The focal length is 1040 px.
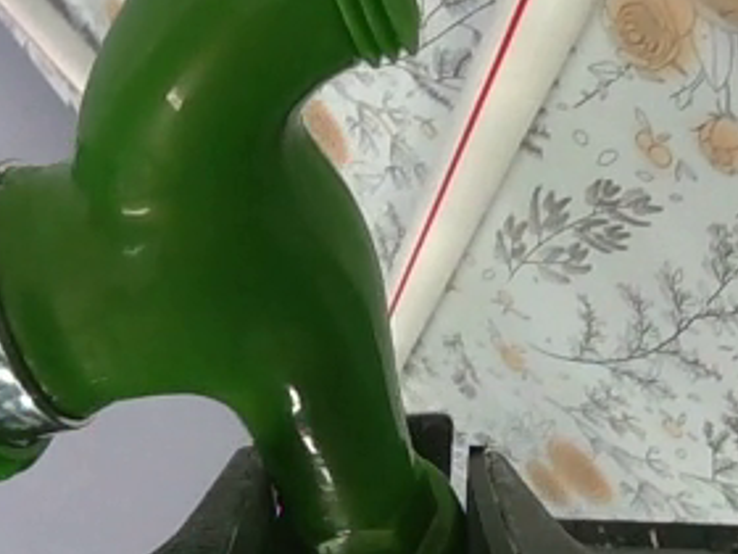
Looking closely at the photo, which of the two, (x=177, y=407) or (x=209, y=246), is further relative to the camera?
(x=177, y=407)

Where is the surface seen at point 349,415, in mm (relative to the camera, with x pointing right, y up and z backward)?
(-2, -15, -114)

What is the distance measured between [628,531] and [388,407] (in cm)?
39.8

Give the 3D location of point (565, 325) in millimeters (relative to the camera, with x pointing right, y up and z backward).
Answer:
(79, -20, -413)

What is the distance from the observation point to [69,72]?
2.149 ft

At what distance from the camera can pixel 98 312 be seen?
0.329 feet

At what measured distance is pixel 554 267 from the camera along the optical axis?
393 mm

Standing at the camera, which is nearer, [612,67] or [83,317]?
[83,317]

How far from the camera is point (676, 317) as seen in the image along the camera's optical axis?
35.1 centimetres

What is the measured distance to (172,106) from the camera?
0.09 metres

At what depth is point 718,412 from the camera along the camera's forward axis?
1.193 ft

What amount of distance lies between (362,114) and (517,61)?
0.15m

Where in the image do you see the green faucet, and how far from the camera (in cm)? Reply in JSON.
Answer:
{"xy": [209, 222], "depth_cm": 9.7}

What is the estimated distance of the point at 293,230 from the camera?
103 mm

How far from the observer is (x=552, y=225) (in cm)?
37.9

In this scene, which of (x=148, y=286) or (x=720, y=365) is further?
(x=720, y=365)

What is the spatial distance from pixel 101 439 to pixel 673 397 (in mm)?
555

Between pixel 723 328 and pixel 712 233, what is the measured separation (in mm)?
39
